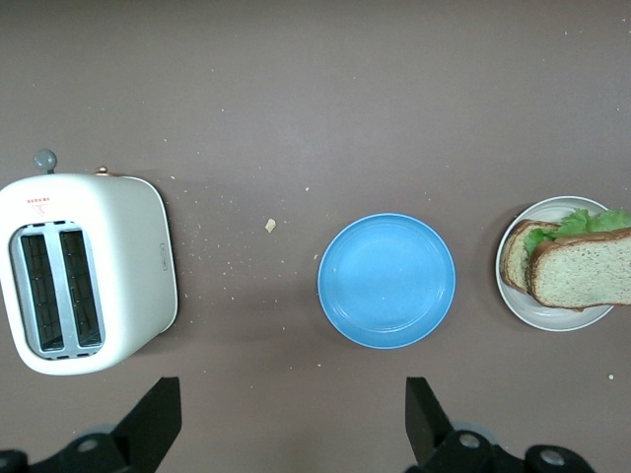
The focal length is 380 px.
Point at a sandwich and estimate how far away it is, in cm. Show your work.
Pixel: (570, 263)
Endpoints: (565, 217), (565, 307)
Span in the image = 307 - 217 = 90 px
Real span: about 12.8 cm
Distance from the camera = focal length * real span / span in the image = 380 * 12.8 / 90 = 54.0 cm
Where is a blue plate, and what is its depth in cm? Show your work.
Pixel: (386, 276)
Endpoints: (318, 281), (455, 281)
Span in the image = 455 - 318 = 137 px
Real span: about 19.7 cm
Distance from the camera = focal length * real span / span in the image = 380 * 19.7 / 137 = 54.6 cm
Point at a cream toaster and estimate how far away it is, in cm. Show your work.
Pixel: (89, 273)
Endpoints: (73, 174), (100, 370)
Span in the image = sqrt((100 - 73)^2 + (370 - 174)^2) = 198 px
Real span: about 21.4 cm
Distance from the camera = focal length * real span / span in the image = 380 * 21.4 / 198 = 41.1 cm
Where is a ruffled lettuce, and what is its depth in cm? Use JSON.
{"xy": [579, 222], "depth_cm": 52.2}
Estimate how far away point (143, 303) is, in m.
0.45
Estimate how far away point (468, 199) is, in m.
0.56
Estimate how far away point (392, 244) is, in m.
0.56
